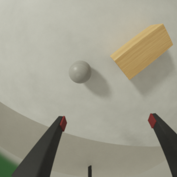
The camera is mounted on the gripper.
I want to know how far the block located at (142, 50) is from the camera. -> 120 millimeters
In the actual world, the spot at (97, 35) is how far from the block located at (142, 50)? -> 80 millimeters
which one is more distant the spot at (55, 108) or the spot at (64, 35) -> the spot at (55, 108)
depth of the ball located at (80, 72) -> 145 millimeters
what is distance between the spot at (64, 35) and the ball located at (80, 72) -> 77 millimeters
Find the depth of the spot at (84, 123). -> 254 millimeters
